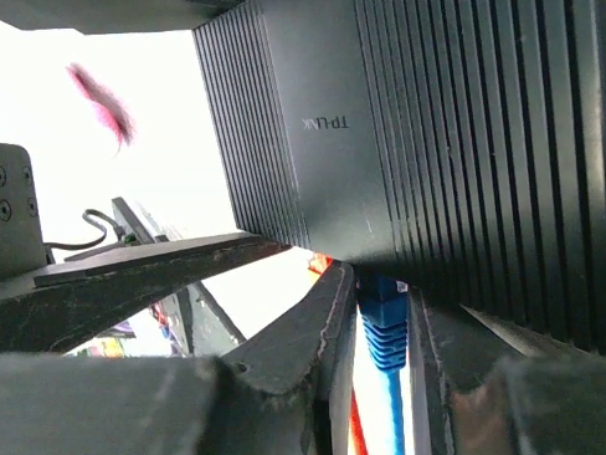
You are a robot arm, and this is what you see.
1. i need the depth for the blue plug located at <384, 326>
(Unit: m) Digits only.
0.130
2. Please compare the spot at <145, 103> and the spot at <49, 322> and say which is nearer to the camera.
spot at <49, 322>
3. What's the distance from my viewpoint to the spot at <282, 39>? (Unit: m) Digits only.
0.125
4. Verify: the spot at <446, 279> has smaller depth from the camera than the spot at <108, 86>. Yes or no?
Yes.
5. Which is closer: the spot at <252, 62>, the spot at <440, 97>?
spot at <440, 97>
